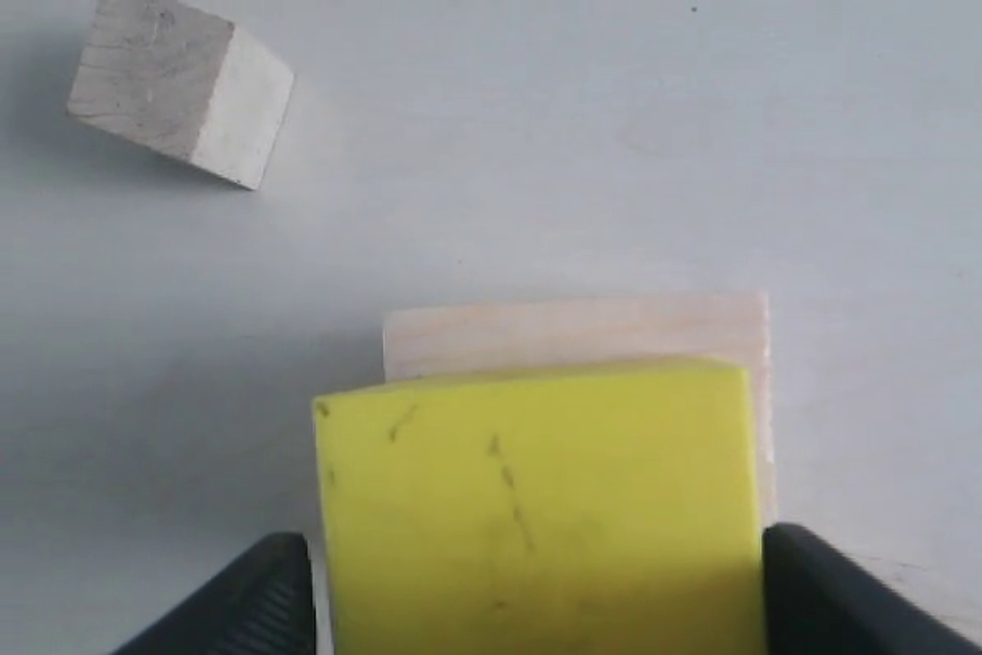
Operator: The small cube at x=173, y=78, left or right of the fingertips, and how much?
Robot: 3.6 inches left
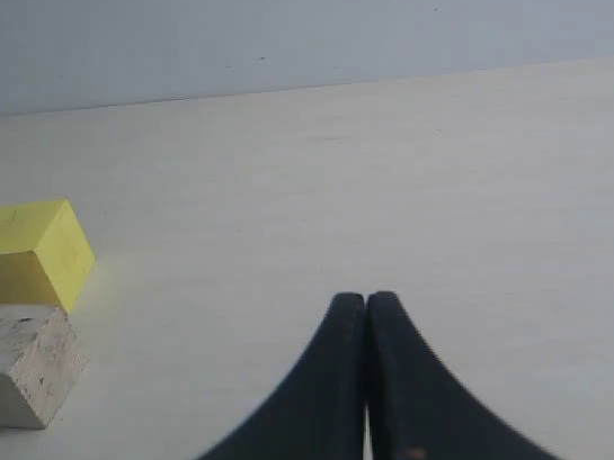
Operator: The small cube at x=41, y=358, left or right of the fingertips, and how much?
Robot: 6.9 inches left
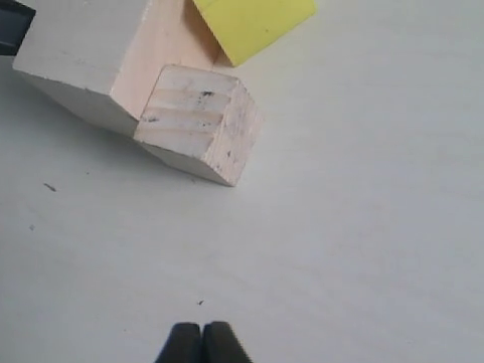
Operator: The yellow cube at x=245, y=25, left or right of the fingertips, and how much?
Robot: 1.2 inches right
